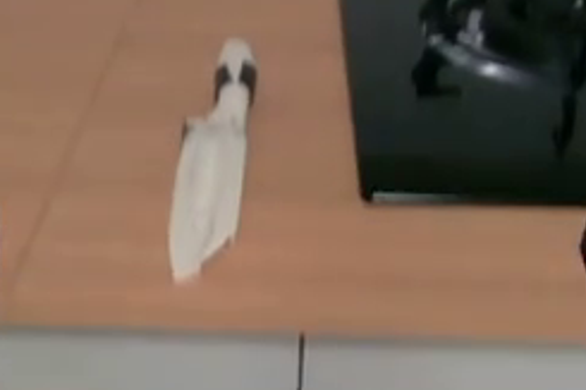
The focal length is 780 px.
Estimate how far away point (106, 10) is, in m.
0.638
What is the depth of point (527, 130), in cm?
47.6
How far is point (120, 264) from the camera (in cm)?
39.4
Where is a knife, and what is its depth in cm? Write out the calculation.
Location: (211, 159)
Opposite edges: (180, 156), (242, 164)
Size in pixels = sqrt((242 - 180)^2 + (164 - 156)^2) = 63 px
Real size: about 3.7 cm
Depth = focal length * real size / size in pixels = 780 * 3.7 / 63 = 45.8 cm
